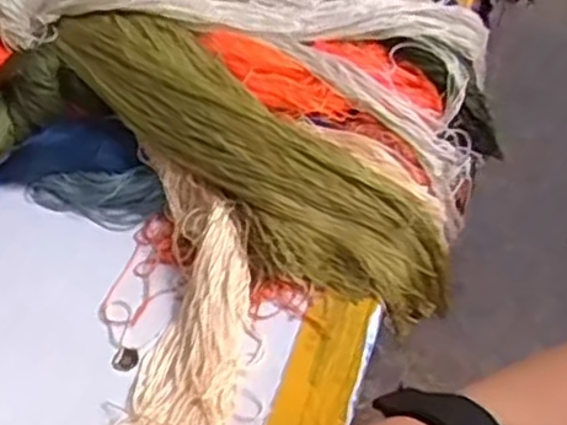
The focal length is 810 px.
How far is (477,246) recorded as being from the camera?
4.341 ft

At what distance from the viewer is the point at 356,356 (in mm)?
488

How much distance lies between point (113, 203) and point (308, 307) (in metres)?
0.155

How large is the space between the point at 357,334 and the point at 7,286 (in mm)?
227

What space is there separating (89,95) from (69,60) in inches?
1.08

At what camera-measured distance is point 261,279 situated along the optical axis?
0.515m

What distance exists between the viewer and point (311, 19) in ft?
1.994

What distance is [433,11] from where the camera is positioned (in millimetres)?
642

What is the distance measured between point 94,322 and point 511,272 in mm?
979

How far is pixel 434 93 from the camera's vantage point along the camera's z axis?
1.959ft

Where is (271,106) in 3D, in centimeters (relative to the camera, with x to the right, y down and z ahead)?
(-0.9, -7.4, 57.0)

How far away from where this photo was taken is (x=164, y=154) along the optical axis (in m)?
0.542

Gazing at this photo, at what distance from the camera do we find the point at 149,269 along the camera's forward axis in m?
0.525

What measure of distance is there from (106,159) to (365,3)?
23.0 cm

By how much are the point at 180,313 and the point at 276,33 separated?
0.224m

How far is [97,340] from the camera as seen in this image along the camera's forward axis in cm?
48.9

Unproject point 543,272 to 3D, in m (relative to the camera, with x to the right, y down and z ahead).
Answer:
(0.420, 0.098, 1.357)

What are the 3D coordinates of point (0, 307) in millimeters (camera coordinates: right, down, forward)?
(-182, 61, 504)
